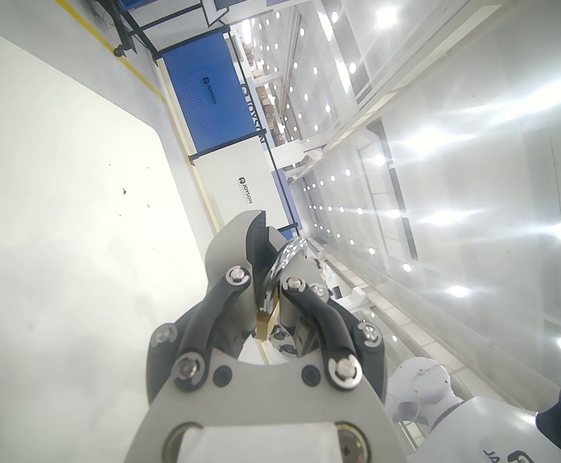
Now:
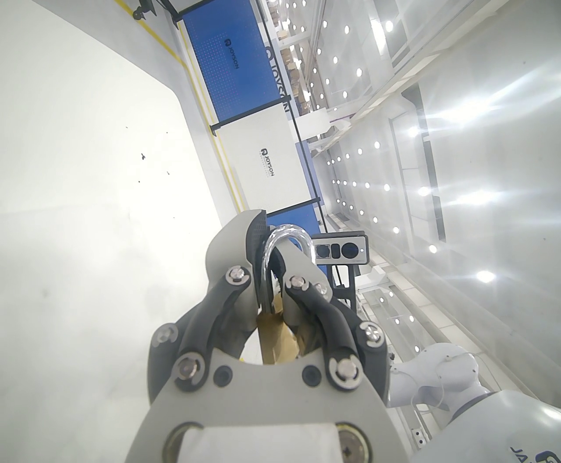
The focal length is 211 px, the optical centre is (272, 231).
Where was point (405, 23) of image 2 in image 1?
[366, 65]
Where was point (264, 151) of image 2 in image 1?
[241, 179]
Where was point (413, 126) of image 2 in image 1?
[378, 154]
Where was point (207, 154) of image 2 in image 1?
[186, 182]
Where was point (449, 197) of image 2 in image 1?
[417, 218]
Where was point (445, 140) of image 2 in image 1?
[409, 168]
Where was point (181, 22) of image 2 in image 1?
[161, 60]
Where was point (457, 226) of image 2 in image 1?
[427, 245]
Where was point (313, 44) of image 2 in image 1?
[285, 83]
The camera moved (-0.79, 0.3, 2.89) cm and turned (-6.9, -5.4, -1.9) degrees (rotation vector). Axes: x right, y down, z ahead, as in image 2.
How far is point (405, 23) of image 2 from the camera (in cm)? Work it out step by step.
Match in image 1: (366, 65)
Lens distortion: too large to triangulate
Depth: about 390.9 cm
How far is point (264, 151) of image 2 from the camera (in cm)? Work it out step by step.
Match in image 1: (241, 179)
Lens distortion: small
Corrected for the turn = (241, 179) rotated by (6.9, 5.4, 1.9) degrees = (263, 151)
Disparity in x = 263 - 264 = -1 px, too small to triangulate
Depth: about 301.4 cm
